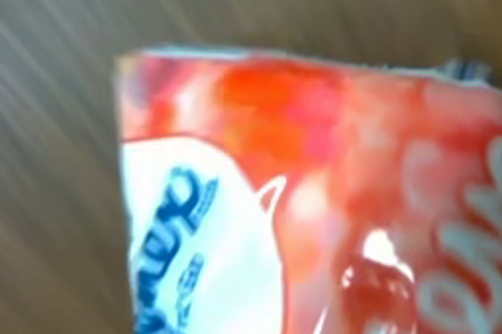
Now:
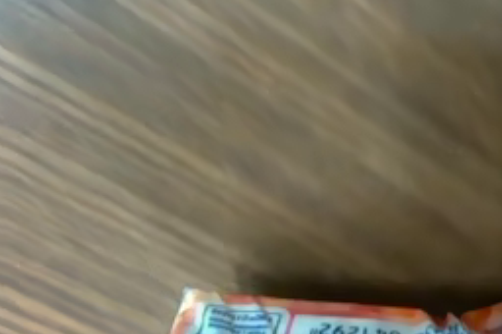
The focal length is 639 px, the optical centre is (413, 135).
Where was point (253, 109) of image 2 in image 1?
out of view
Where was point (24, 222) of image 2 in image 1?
out of view
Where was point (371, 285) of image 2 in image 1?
out of view
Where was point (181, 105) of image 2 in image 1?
out of view
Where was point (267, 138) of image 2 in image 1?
out of view
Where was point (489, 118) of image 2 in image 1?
out of view
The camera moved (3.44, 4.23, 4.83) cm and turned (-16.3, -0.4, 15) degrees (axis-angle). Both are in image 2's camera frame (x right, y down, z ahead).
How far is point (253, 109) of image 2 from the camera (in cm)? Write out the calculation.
Match in image 1: out of view, so can't triangulate
Estimated depth ≈ 8.4 cm
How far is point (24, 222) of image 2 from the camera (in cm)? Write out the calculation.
Match in image 1: out of view, so can't triangulate
Estimated depth ≈ 9.6 cm
